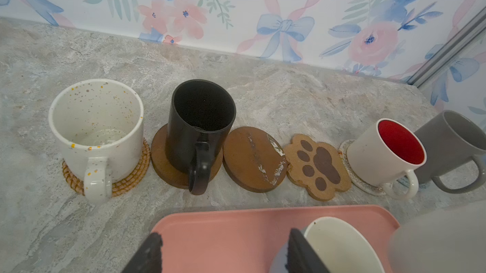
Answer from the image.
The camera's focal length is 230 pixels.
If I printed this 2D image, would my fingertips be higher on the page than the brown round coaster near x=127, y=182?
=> Nope.
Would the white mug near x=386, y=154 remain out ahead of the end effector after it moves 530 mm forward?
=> nope
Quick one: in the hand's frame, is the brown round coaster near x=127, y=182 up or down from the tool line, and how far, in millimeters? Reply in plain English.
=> The up/down move of the end effector in its own frame that lines it up with the brown round coaster near x=127, y=182 is 124 mm down.
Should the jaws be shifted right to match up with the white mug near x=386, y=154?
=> yep
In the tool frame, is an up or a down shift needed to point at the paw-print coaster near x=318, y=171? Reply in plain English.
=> For pointing at the paw-print coaster near x=318, y=171, the required vertical shift in the gripper's frame is down.
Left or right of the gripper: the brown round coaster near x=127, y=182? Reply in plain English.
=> Relative to the end effector, the brown round coaster near x=127, y=182 falls on the left.
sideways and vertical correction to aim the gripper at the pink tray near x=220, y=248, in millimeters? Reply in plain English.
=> Lining up the fingers on the pink tray means moving them 1 mm left and 179 mm down.
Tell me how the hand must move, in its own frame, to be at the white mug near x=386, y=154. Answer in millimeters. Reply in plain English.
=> The TCP reaches the white mug near x=386, y=154 after a tool-frame translation of 257 mm right, 130 mm down and 227 mm forward.
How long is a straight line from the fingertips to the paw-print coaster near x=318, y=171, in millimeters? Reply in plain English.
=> Measured at the fingertips, my distance to the paw-print coaster near x=318, y=171 is 341 mm.
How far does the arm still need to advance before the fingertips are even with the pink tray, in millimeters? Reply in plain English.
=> The pink tray lies ahead of the gripper tips, along the gripper axis, by 117 mm.
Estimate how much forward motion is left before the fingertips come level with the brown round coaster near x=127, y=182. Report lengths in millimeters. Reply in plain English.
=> The forward distance from the fingertips along the tool axis to the brown round coaster near x=127, y=182 is 164 mm.
